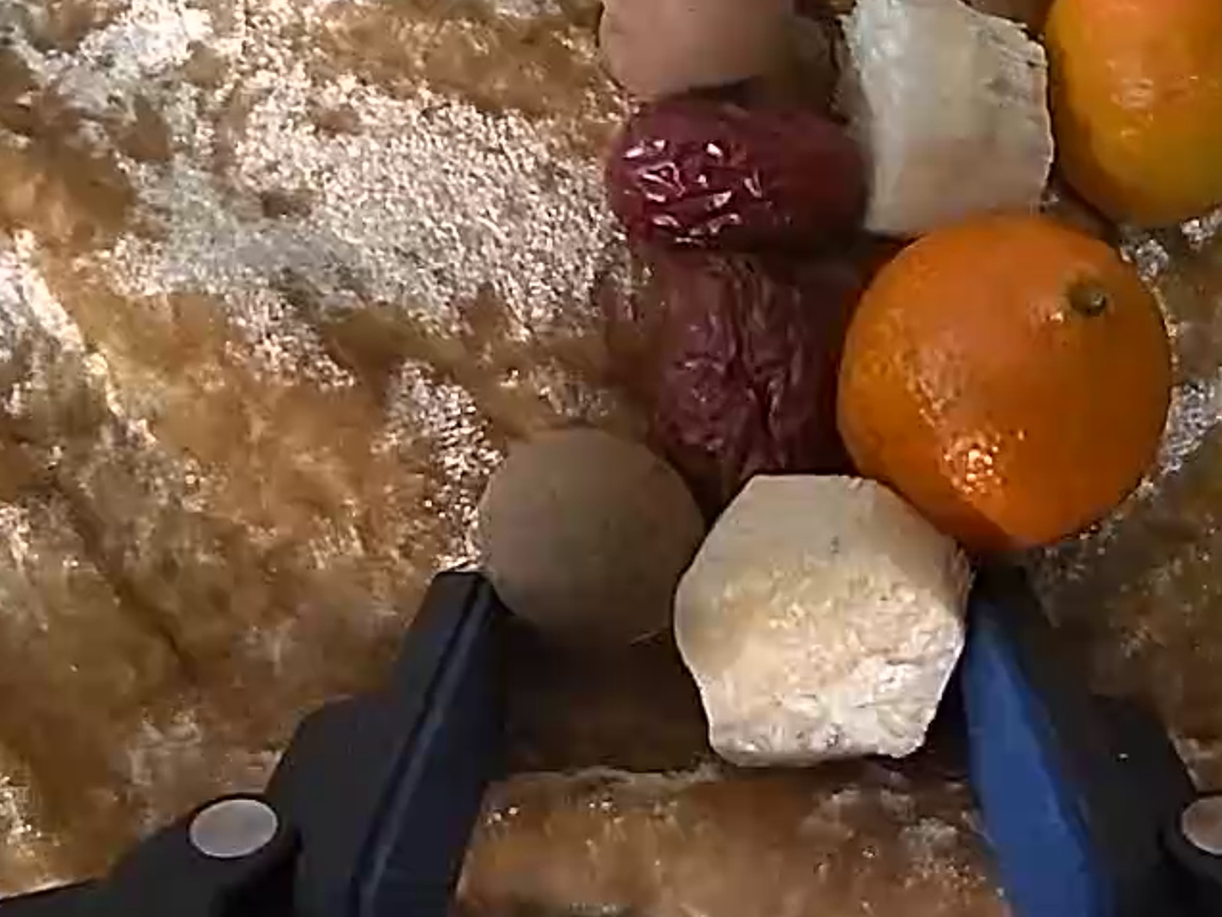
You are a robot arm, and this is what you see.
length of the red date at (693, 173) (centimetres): 2.6
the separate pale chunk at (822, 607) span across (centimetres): 2.6
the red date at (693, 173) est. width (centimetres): 1.5
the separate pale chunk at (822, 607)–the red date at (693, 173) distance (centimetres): 4.3
